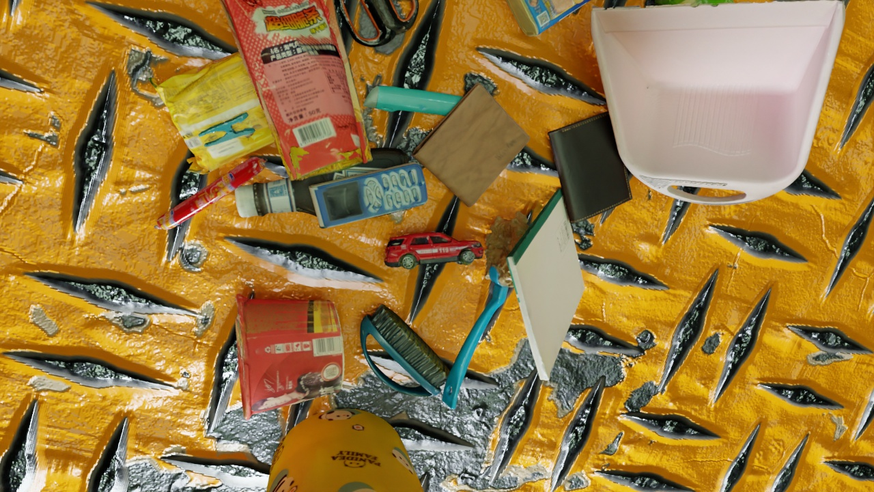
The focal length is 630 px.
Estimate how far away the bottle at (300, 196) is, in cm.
71.4
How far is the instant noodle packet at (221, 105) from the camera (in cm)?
66.7
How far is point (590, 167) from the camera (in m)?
0.777
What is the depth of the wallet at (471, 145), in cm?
74.3
